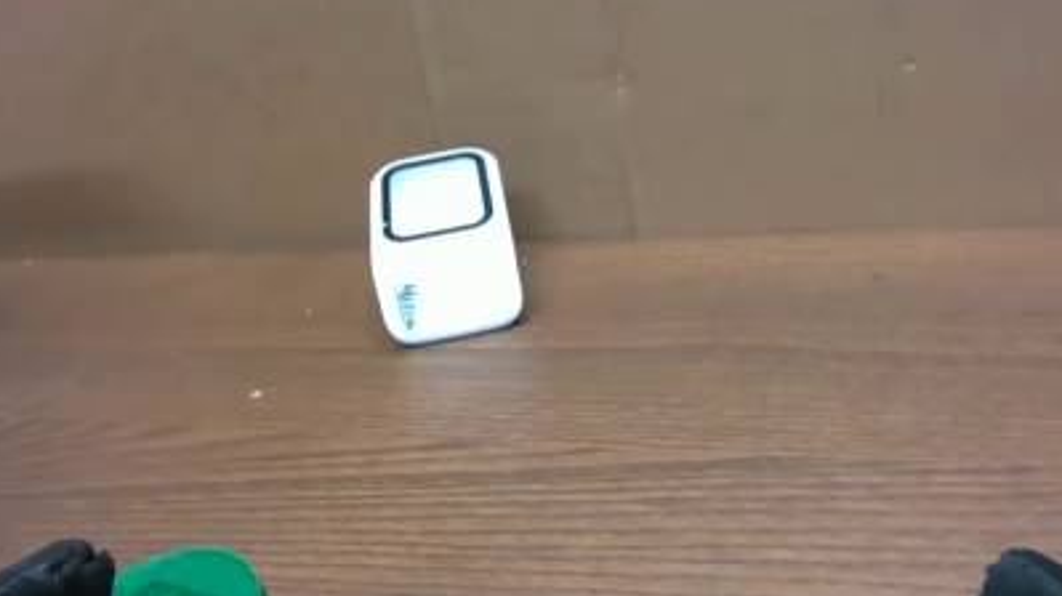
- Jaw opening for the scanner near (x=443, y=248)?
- 8.9 cm
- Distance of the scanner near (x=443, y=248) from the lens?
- 53.6 cm
